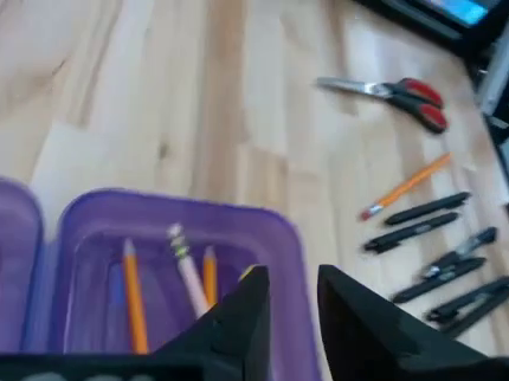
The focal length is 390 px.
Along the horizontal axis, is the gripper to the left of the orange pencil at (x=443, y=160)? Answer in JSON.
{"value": true}

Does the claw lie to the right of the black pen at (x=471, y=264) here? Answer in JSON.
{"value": false}

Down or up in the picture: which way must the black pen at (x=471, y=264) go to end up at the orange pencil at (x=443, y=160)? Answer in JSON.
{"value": "up"}

